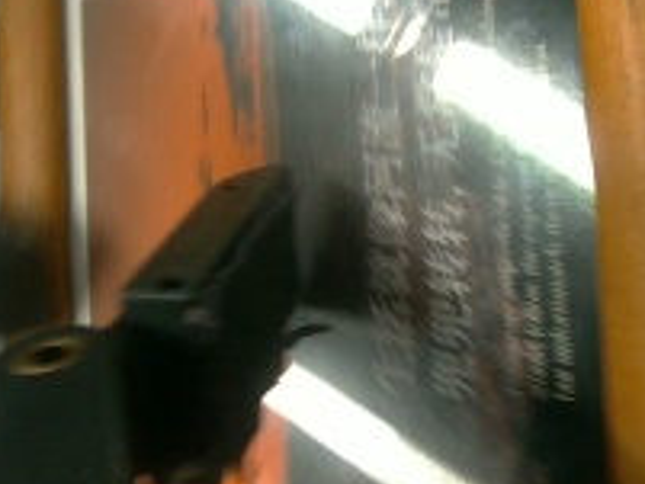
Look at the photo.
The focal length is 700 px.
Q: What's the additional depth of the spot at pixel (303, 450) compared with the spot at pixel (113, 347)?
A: Depth-wise, the spot at pixel (303, 450) exceeds the spot at pixel (113, 347) by 3.4 cm.
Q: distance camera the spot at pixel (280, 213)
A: The distance between the lens and the spot at pixel (280, 213) is 9.3 cm.
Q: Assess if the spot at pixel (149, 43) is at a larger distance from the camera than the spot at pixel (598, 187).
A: Yep.
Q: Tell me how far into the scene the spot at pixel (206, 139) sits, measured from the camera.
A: The camera depth at the spot at pixel (206, 139) is 11.6 cm.
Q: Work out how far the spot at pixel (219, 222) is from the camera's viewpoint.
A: The camera is separated from the spot at pixel (219, 222) by 8.7 cm.
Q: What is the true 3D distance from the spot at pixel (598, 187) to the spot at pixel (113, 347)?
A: The vector from the spot at pixel (598, 187) to the spot at pixel (113, 347) has a length of 5.5 cm.
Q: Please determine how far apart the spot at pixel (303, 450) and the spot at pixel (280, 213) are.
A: In the real scene, the spot at pixel (303, 450) and the spot at pixel (280, 213) are separated by 3.7 cm, point to point.
